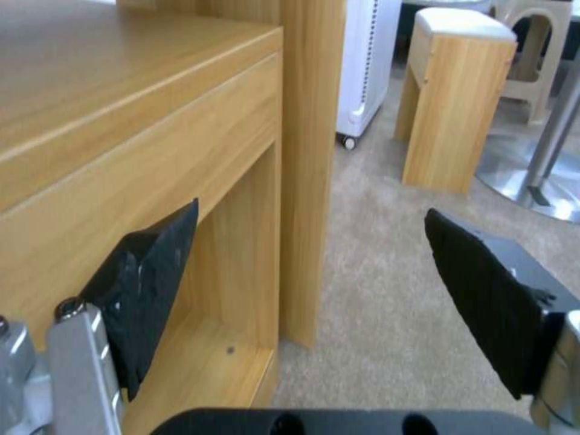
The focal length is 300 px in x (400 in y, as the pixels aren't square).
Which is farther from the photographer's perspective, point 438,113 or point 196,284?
point 438,113

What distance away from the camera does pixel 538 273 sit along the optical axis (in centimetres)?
8.6

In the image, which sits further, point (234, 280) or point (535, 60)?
point (535, 60)

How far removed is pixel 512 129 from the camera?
1509 mm

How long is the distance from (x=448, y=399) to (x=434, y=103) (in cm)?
71.5

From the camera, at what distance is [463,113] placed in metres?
0.97

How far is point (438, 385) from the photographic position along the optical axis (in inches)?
23.35

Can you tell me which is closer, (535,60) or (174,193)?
(174,193)

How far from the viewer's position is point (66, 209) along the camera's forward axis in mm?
129

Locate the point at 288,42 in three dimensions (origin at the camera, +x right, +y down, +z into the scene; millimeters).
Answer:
(0, -175, 383)

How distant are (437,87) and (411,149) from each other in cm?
17.8

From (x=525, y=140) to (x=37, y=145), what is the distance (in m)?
1.83

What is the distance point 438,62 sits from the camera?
3.045 feet

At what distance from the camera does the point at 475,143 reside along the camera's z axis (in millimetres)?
999

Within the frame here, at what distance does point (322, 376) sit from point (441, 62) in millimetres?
818

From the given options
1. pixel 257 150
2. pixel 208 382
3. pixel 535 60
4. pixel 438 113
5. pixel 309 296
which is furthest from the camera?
pixel 535 60

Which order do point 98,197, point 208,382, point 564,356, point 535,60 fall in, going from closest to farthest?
point 564,356 → point 98,197 → point 208,382 → point 535,60

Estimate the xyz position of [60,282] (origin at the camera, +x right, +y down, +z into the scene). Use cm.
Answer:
(-10.2, 2.1, 13.0)

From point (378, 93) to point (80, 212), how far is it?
1456 mm

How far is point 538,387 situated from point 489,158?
1.47 m

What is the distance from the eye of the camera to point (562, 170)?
1202mm

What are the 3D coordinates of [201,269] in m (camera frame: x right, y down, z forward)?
(-0.153, 0.065, 0.516)

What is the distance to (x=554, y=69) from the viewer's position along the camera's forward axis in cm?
146.5
